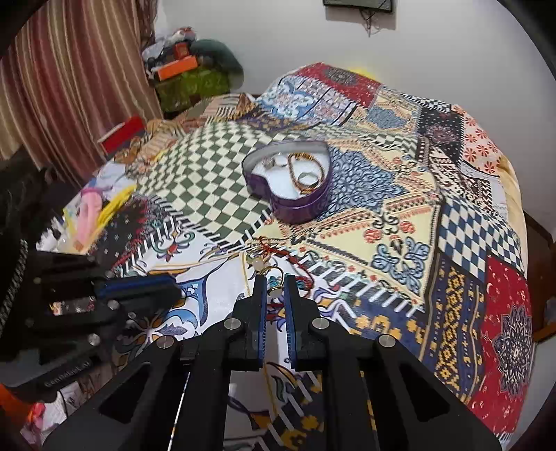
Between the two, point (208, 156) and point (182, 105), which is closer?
point (208, 156)

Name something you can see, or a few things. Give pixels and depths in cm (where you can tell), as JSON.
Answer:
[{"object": "round pale bead", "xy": [256, 263], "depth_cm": 15.8}, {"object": "purple heart-shaped tin", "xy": [295, 208], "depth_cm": 19.6}, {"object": "gold ring", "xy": [275, 278]}, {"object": "red thread", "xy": [278, 250]}]

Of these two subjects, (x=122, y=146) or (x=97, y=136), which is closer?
(x=122, y=146)

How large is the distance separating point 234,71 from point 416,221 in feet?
5.863

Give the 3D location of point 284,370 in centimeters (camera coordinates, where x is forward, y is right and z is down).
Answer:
(10.2, 0.7, 8.0)

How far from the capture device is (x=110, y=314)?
8.7cm

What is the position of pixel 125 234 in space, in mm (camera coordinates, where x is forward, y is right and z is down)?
(214, -173, 6)

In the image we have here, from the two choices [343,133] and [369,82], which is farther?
[369,82]

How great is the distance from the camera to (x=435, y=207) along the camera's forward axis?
173 millimetres

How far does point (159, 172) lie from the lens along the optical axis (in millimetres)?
300

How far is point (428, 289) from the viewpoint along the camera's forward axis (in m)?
0.136

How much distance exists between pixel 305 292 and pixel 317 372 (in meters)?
0.055

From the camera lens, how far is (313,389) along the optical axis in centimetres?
9.3

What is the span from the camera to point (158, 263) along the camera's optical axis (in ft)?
0.605

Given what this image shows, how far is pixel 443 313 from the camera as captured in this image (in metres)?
0.124

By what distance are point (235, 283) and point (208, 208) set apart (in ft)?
0.400

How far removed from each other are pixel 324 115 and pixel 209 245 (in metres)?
0.412

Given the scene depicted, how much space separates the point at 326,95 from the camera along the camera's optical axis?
1.521 ft
